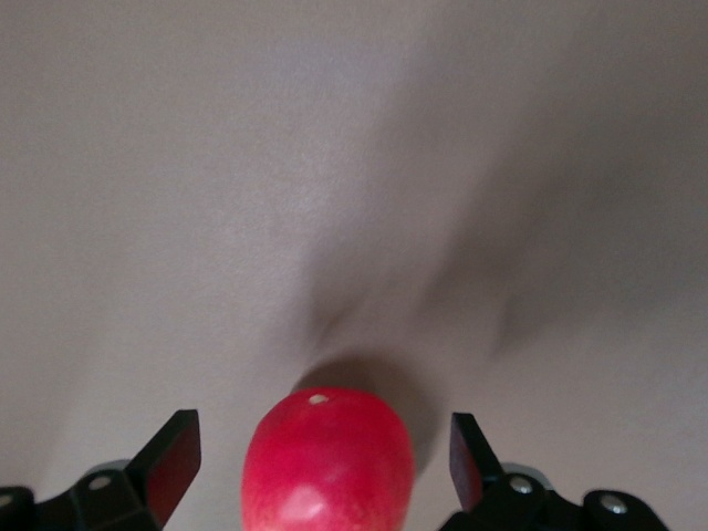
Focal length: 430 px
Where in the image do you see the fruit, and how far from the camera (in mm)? [329, 459], 159 millimeters
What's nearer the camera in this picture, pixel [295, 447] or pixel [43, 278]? pixel [295, 447]
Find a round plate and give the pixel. not in frame
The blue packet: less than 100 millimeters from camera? blue packet not visible
